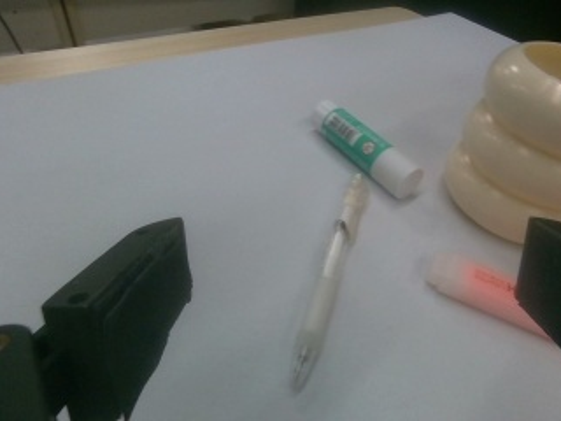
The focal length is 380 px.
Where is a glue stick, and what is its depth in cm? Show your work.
Location: (358, 142)
Opposite edges: (354, 163), (377, 135)
Apparent size = sqrt((377 - 354)^2 + (163 - 135)^2) = 36 px
Actual size ≈ 2.5 cm
Distance from the camera = focal length * actual size / apparent size = 380 * 2.5 / 36 = 26.4 cm
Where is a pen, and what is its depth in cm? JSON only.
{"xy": [309, 339], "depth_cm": 17.8}
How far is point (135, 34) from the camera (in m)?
1.382
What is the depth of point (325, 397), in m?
0.161
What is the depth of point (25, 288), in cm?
17.6
